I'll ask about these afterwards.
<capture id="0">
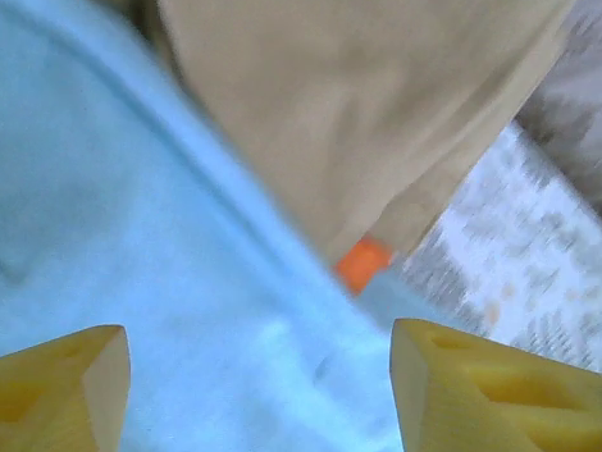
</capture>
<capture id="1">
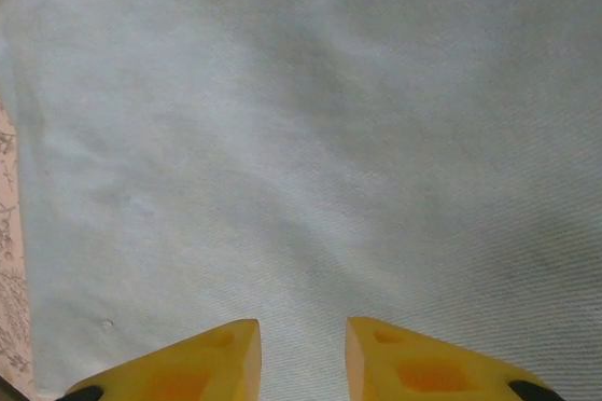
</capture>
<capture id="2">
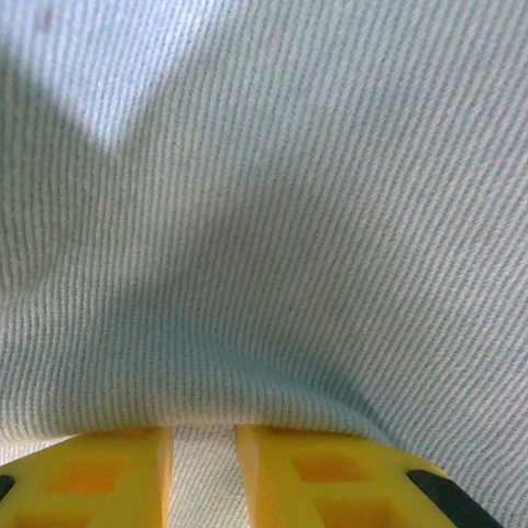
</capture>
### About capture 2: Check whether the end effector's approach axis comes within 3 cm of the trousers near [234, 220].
no

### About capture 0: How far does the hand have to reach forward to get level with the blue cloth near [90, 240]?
about 8.6 cm

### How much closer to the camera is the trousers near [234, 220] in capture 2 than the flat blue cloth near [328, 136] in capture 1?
7.7 cm

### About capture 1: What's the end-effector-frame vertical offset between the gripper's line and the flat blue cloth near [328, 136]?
up by 2.2 cm

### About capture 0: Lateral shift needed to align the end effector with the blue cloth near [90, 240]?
left by 6.1 cm

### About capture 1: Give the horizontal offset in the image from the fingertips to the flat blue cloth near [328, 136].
right by 1.0 cm

